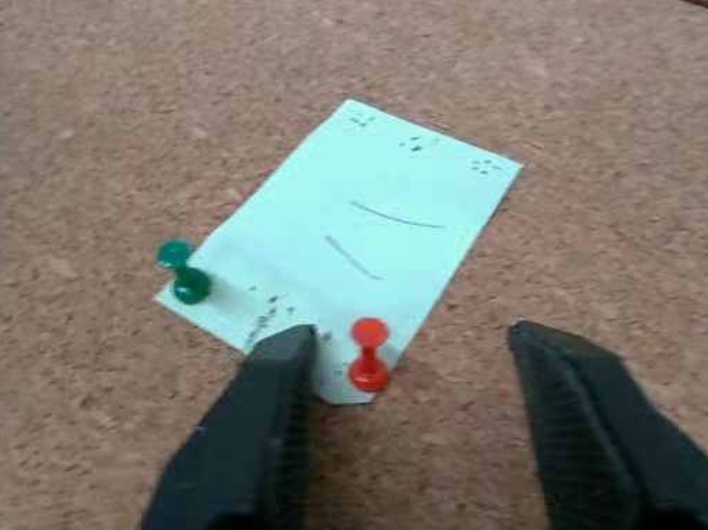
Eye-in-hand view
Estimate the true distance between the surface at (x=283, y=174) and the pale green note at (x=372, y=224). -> 2.7 centimetres
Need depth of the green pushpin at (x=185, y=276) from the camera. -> 11.0 centimetres
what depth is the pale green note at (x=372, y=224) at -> 12.5 centimetres
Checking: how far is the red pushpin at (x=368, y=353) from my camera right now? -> 9.6 centimetres
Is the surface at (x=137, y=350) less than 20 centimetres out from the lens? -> yes
